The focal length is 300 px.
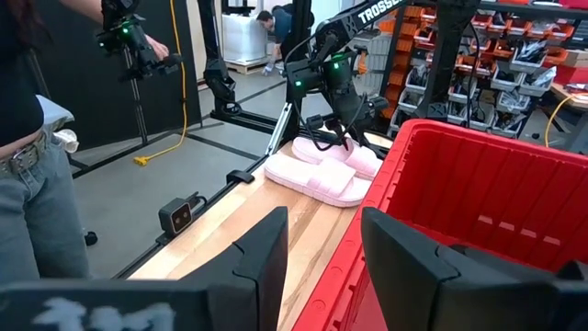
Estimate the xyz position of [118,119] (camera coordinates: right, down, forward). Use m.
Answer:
(-1.390, -0.369, 2.331)

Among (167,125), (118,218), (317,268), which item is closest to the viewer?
(317,268)

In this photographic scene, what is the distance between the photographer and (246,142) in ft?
8.55

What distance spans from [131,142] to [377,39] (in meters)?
2.25

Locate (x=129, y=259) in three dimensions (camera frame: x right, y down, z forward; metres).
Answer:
(-0.819, 0.461, 1.457)

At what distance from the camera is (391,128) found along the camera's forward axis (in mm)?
2599

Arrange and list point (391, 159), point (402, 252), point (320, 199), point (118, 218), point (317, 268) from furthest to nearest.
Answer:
point (118, 218)
point (320, 199)
point (317, 268)
point (391, 159)
point (402, 252)

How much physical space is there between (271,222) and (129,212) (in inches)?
75.63

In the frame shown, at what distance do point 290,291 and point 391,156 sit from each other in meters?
0.24

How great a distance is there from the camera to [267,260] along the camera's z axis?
0.218 feet

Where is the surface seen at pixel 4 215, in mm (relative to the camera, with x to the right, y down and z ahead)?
(-614, 103, 621)

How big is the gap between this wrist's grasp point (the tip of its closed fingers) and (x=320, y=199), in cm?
51.9

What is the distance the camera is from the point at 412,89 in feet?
7.22

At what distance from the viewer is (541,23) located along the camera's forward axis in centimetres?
172.3

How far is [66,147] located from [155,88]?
1824 mm

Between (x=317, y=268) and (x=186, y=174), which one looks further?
(x=186, y=174)

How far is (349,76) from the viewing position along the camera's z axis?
0.62 metres

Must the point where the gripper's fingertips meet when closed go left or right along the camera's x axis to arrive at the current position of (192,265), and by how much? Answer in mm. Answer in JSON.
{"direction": "left", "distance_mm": 171}

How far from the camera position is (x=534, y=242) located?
0.48m

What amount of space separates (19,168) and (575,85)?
290.9 cm

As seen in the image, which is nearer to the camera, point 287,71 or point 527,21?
point 287,71

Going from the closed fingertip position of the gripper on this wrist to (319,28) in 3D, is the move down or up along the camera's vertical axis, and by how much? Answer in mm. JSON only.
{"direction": "up", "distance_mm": 286}

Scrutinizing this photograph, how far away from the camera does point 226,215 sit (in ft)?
1.85

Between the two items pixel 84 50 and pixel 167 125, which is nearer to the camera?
pixel 84 50

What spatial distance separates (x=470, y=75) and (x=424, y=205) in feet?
6.14

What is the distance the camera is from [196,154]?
2359 millimetres

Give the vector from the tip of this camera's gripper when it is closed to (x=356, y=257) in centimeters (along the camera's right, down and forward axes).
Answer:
(3.9, 5.4, 12.7)
